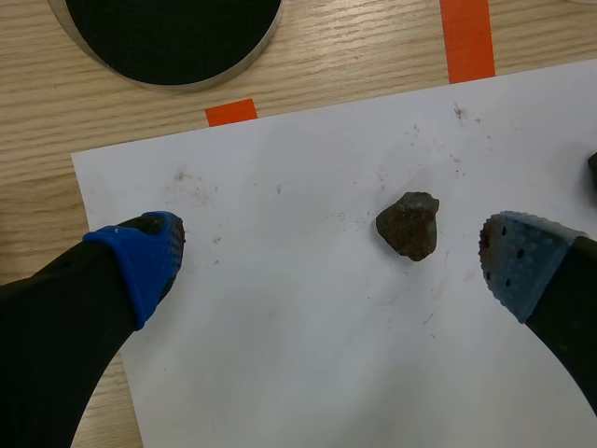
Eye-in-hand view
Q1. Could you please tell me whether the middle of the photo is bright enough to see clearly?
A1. Yes, the middle of the photo is lit well enough to see clearly.

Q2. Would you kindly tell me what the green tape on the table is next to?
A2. The tape is orange-red, not green; it's next to the paper.

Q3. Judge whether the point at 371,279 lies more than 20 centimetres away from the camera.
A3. nope

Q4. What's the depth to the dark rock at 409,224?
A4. about 14.3 centimetres

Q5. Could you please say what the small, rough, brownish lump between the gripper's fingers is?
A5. It appears to be a small rock.

